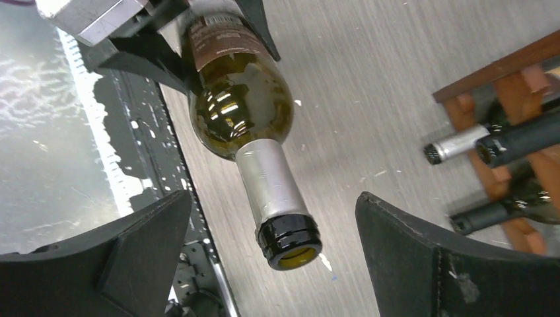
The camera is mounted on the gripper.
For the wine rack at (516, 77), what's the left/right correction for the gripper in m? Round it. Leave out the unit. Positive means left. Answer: -0.21
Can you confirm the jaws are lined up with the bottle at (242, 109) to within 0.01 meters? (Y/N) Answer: N
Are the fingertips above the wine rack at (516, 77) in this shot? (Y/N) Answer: N
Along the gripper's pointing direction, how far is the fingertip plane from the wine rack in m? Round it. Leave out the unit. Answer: 0.13
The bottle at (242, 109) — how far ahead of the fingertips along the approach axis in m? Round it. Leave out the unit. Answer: 0.05
